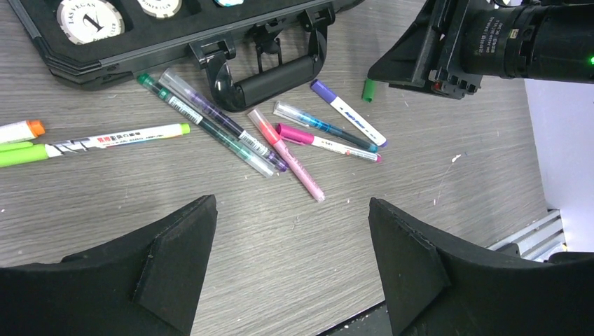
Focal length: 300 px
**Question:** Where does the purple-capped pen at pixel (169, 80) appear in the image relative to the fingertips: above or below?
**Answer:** Above.

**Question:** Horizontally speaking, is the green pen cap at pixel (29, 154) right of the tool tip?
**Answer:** No.

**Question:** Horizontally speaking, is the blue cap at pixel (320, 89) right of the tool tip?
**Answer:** Yes.

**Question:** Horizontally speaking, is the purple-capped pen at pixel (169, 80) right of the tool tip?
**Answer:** No.

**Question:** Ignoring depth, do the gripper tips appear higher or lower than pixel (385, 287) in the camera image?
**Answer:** Higher.

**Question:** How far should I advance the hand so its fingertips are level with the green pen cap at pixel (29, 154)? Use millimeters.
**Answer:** About 56 mm.

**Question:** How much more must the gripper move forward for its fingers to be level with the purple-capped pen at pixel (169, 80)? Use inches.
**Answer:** About 5.5 in.

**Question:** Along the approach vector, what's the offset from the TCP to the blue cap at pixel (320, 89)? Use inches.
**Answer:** About 8.0 in.

